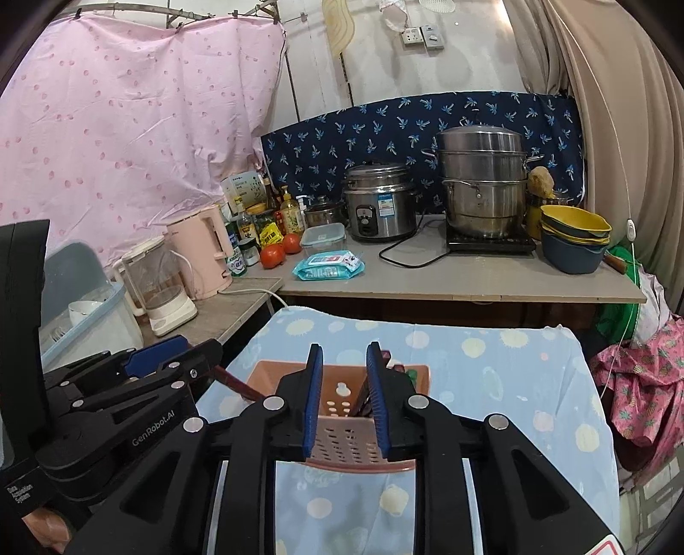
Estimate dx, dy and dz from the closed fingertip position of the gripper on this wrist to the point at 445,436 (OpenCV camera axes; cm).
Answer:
(2.7, 0.5, -6.9)

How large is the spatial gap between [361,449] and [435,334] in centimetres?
30.0

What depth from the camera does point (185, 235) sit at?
61.8cm

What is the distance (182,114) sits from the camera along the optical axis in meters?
0.704

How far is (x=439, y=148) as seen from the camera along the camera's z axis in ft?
2.248

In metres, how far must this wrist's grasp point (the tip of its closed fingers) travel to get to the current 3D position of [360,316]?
0.572

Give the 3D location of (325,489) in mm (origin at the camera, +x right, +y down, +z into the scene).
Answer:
(-22, 255, 261)

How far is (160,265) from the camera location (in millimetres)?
666

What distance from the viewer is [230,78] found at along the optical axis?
78.4 centimetres

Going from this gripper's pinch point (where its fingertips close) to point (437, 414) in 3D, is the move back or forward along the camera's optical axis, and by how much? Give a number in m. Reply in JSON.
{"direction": "back", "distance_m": 0.060}

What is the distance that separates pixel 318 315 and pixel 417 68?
1.110m

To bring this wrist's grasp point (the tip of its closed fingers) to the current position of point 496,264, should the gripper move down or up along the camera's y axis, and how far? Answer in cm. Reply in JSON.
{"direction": "up", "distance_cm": 10.0}

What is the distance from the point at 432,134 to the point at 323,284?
2.422 feet

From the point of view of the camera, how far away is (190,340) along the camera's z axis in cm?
51.8

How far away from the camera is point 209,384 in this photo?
1.517ft

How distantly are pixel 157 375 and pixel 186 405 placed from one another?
1.05 inches

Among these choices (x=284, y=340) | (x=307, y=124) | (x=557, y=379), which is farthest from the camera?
(x=307, y=124)

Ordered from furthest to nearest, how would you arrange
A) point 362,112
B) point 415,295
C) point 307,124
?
1. point 307,124
2. point 362,112
3. point 415,295

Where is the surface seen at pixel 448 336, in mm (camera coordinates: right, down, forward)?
(201, 95, 476)

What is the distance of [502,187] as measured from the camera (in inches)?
23.15

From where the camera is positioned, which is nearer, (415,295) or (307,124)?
(415,295)

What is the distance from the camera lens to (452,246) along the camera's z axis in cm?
72.5

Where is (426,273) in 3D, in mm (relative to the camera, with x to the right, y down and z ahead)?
(213, -34, 666)

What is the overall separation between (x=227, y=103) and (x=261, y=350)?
1.008 m

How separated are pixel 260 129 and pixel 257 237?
22.52 inches

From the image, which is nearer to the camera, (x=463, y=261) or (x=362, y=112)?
(x=463, y=261)
